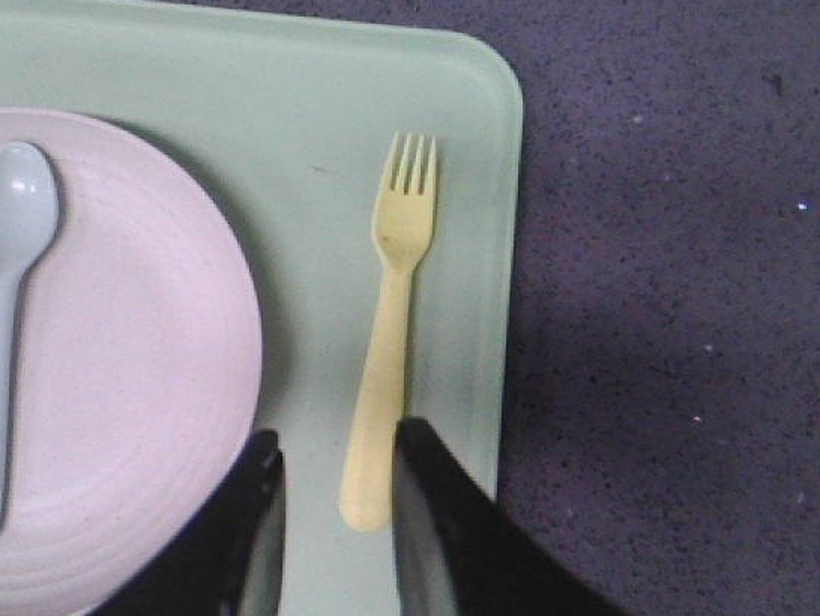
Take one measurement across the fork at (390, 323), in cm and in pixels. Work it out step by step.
Actual size ≈ 16.2 cm
Edge pixels: (366, 531), (413, 136)
Apparent size = sqrt((413 - 366)^2 + (531 - 136)^2) = 398 px
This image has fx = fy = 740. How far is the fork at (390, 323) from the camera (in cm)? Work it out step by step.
Depth = focal length * actual size / apparent size = 740 * 16.2 / 398 = 30.1 cm
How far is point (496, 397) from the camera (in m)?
0.288
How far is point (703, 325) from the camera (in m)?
0.304
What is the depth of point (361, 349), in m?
0.300
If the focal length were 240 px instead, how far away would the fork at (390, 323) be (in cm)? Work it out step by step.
Depth = focal length * actual size / apparent size = 240 * 16.2 / 398 = 9.8 cm
